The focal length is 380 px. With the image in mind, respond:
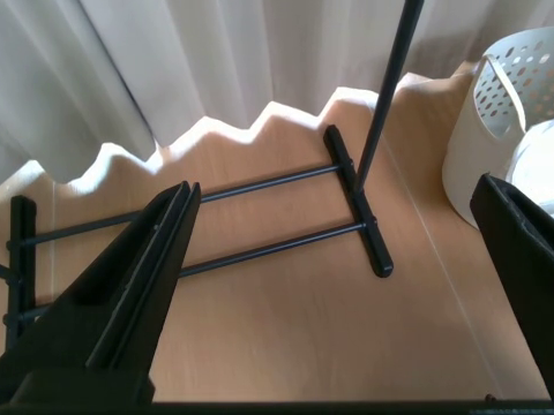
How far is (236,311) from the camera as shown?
79.9 cm

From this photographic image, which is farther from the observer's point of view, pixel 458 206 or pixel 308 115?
pixel 308 115

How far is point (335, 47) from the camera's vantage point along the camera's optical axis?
34.91 inches

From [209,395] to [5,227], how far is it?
0.610 metres

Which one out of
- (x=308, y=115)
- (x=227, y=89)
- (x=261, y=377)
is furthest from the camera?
(x=308, y=115)

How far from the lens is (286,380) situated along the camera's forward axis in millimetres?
734

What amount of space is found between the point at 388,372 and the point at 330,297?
7.26 inches

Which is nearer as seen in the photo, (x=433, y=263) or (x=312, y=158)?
(x=433, y=263)

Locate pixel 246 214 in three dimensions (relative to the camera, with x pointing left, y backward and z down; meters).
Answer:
(0.069, -0.901, 0.017)

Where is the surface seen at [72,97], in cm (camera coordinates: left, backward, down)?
(42.0, -81.5, -22.8)

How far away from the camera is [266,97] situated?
970mm

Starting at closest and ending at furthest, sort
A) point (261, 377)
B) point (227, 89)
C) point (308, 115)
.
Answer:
point (261, 377)
point (227, 89)
point (308, 115)

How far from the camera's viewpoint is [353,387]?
28.37 inches

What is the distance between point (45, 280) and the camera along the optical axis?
0.854 meters

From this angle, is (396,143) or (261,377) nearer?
(261,377)

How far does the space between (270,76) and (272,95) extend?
0.063 metres

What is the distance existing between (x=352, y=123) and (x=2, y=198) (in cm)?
88.0

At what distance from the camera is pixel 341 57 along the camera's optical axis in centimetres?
93.7

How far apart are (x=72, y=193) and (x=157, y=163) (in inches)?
8.24

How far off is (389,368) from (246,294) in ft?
1.071

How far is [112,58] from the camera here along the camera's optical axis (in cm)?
70.3

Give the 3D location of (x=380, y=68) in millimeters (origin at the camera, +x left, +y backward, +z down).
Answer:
(-263, -944, -354)

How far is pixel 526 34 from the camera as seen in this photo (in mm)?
705
